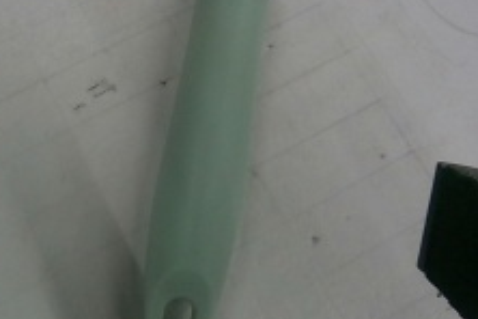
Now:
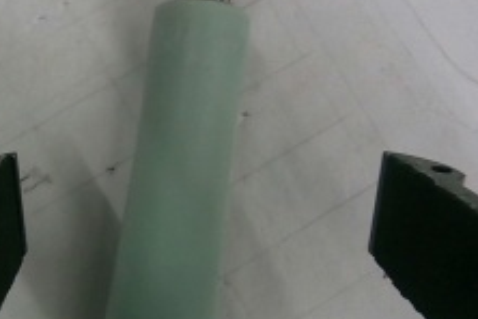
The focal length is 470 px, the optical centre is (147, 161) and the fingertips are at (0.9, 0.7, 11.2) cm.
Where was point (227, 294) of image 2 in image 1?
[254, 183]
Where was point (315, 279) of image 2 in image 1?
[328, 175]
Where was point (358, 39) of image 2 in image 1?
out of view
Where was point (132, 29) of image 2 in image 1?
out of view
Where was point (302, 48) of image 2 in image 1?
out of view
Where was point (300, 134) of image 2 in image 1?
[314, 62]
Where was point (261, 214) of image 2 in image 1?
[283, 121]
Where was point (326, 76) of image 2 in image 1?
[334, 20]
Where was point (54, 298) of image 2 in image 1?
[116, 178]
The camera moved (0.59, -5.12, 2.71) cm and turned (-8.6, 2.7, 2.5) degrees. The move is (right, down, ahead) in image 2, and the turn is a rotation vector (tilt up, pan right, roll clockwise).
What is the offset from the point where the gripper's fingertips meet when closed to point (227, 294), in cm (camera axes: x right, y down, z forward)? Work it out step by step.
In image 1: (254, 183)
Lens distortion: small
Without the rotation = (254, 183) rotated by (8.6, -2.7, -2.5) degrees = (231, 108)
Shift in y = 108 - 294 = -186 px
Pixels from centre = 108 - 161 = -53 px
Depth = (focal length * move down - pixels from centre * move ahead) / shift = (470 * (-5.12) - (-53) * 2.71) / (-186) = (-2406.4 - (-143.63)) / (-186) = -2262.77 / (-186) = 12.2 cm
Right of the camera = (x - centre x) * depth / focal length = (227 - 147) * 12.2 / 470 = 2.1 cm
Down from the camera = (y - centre y) * depth / focal length = (294 - 161) * 12.2 / 470 = 3.5 cm
Offset = (right, down, depth) - fingertips = (2.1, 3.5, 12.2) - (0.9, 0.7, 11.2) = (1.2, 2.8, 1.0) cm
Is that point where the fingertips would close? no
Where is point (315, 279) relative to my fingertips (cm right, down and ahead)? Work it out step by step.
In image 1: (328, 175)
Lens distortion: small
Without the rotation = (328, 175) rotated by (8.6, -2.7, -2.5) degrees = (303, 97)
Shift in y = 97 - 279 = -182 px
Pixels from centre = 97 - 161 = -64 px
Depth = (focal length * move down - pixels from centre * move ahead) / shift = (470 * (-5.12) - (-64) * 2.71) / (-182) = (-2406.4 - (-173.44)) / (-182) = -2232.96 / (-182) = 12.3 cm
Right of the camera = (x - centre x) * depth / focal length = (315 - 147) * 12.3 / 470 = 4.4 cm
Down from the camera = (y - centre y) * depth / focal length = (279 - 161) * 12.3 / 470 = 3.1 cm
Offset = (right, down, depth) - fingertips = (4.4, 3.1, 12.3) - (0.9, 0.7, 11.2) = (3.5, 2.4, 1.1) cm
Is that point where the fingertips would close? no
